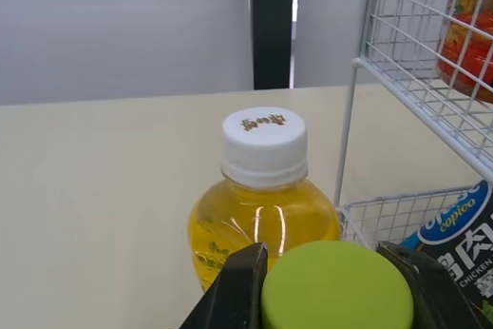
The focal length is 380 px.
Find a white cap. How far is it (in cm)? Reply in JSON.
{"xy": [265, 150], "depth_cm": 11.7}
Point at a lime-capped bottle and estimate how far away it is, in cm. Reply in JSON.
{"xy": [336, 309], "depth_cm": 6.9}
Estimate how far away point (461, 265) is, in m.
0.196
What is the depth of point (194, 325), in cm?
6.8
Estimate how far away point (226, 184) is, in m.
0.143
